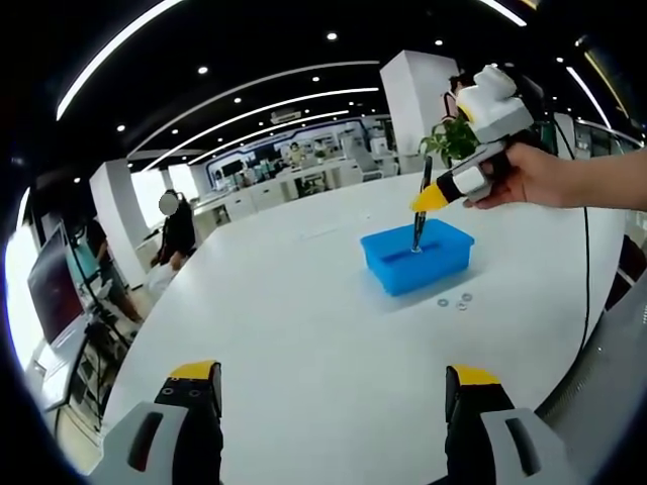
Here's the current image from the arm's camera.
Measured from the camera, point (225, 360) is 264mm away.
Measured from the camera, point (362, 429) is 157mm away.
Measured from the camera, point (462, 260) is 307mm away.
